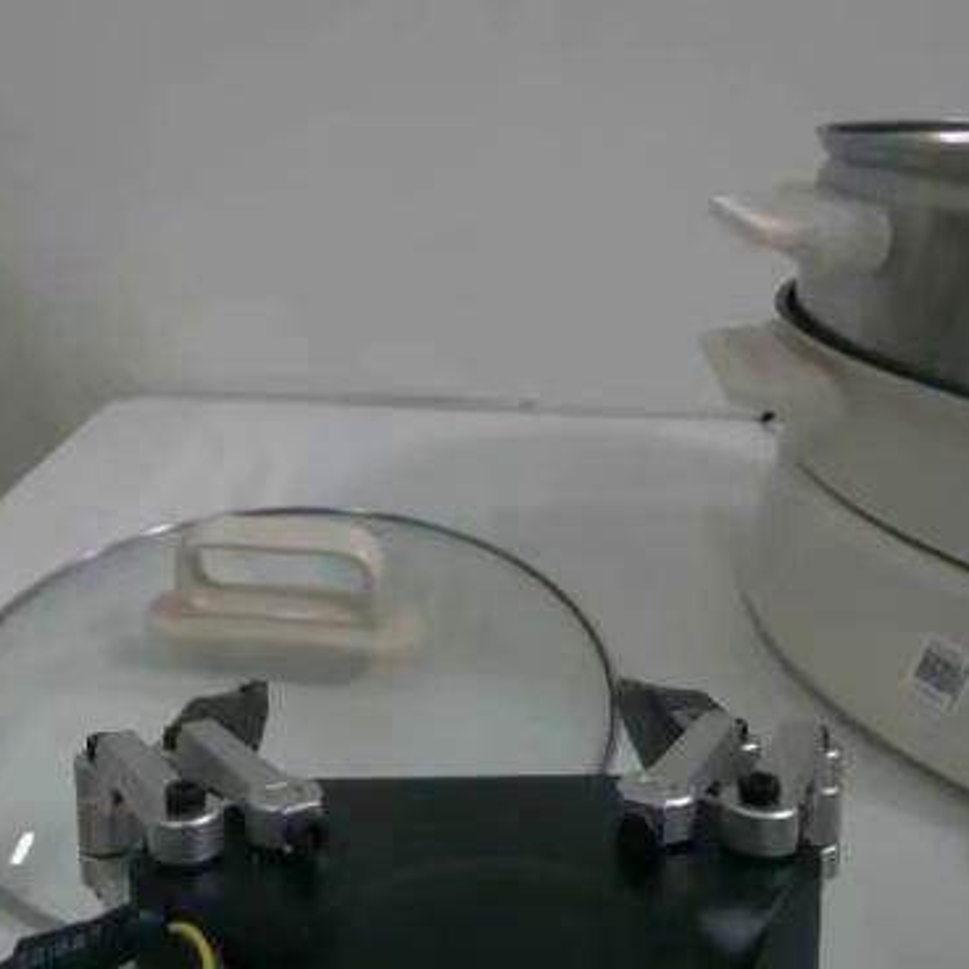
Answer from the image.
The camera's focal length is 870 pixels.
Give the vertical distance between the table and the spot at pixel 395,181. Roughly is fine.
Measured up from the table, the spot at pixel 395,181 is at 16cm.
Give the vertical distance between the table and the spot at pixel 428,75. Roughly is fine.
Relative to the table, the height of the spot at pixel 428,75 is 23cm.
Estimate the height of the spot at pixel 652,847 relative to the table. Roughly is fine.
The spot at pixel 652,847 is 14cm above the table.
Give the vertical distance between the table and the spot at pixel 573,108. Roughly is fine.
Relative to the table, the height of the spot at pixel 573,108 is 21cm.
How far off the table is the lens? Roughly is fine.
The camera is 24cm above the table.
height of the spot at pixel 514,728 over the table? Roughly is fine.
The spot at pixel 514,728 is 0cm above the table.
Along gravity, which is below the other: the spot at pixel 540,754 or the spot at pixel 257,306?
Of the spot at pixel 540,754 and the spot at pixel 257,306, the spot at pixel 540,754 is lower.
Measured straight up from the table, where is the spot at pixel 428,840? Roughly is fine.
The spot at pixel 428,840 is 14cm above the table.
